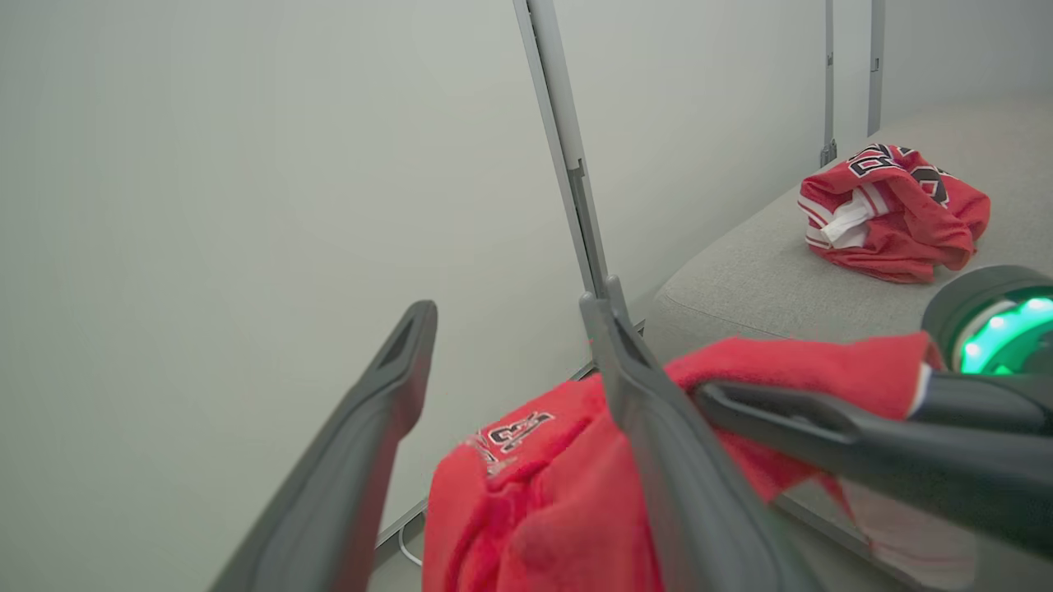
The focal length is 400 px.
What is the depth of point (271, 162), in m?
0.49
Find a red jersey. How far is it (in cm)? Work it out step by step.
Location: (893, 214)
Opposite edges: (871, 275), (912, 149)
Size in the image = sqrt((912 - 871)**2 + (275 - 149)**2) = 133 px
Physical size ~ 14.4 cm
Distance = focal length * physical size / size in the image = 400 * 14.4 / 133 = 43.3 cm
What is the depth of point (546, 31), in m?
0.68
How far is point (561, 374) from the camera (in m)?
0.86
